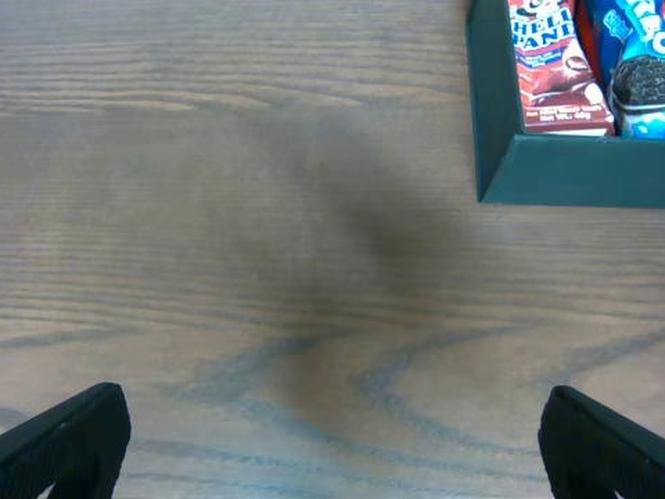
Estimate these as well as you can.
How far in the gripper's pointing direction does the box at x=563, y=171 lie beyond the fingertips (centimeters)? Tell me briefly. 20.3 cm ahead.
How far in the gripper's pointing direction does the blue Oreo pack at x=642, y=57 lie beyond the fingertips (centimeters)? Tell me briefly. 22.3 cm ahead.
gripper has to go left to reach the box at x=563, y=171? No.
Must the jaws be moved left so they line up with the blue Oreo pack at x=642, y=57? No.
Per the end effector's camera, does it need to go up or down to point at the blue Oreo pack at x=642, y=57? Tell me briefly. Needs to go up.
